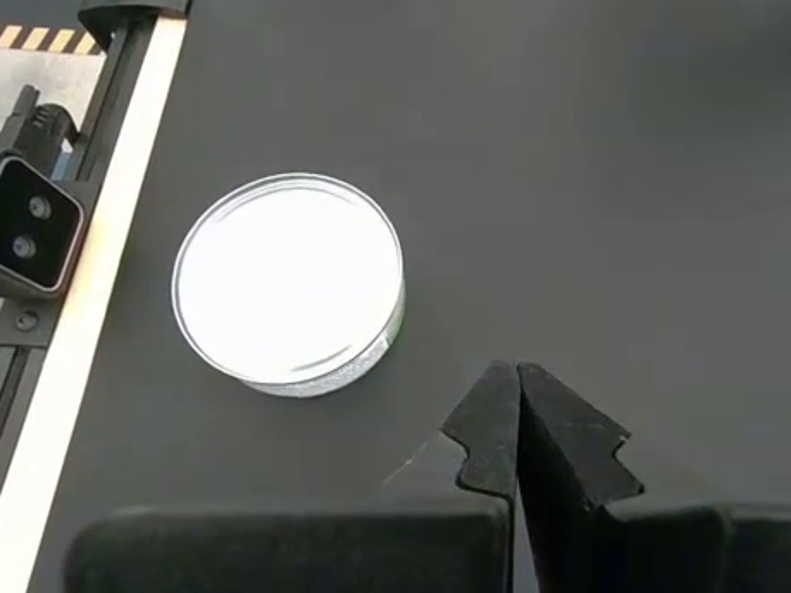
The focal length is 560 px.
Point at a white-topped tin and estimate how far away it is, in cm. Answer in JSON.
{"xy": [288, 281], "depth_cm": 20.6}
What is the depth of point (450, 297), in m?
0.242
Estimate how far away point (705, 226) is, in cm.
26.0
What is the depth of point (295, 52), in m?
0.294
